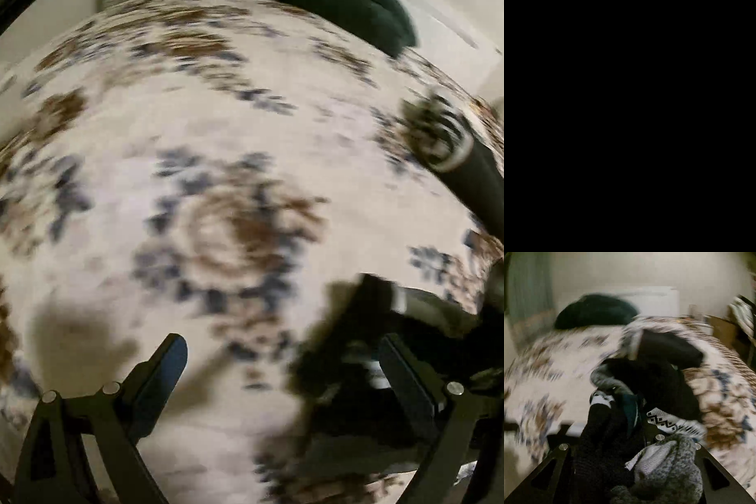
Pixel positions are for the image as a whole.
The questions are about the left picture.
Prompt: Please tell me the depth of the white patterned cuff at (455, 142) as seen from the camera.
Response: The camera is 27.1 cm from the white patterned cuff at (455, 142).

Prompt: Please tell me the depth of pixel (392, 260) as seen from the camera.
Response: The camera is 25.2 cm from pixel (392, 260).

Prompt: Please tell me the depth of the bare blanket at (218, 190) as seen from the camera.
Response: The camera is 24.0 cm from the bare blanket at (218, 190).

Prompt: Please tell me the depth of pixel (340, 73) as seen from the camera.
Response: The camera is 39.2 cm from pixel (340, 73).

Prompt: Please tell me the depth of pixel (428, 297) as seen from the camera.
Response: The camera is 20.6 cm from pixel (428, 297).

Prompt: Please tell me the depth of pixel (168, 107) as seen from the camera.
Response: The camera is 26.8 cm from pixel (168, 107).

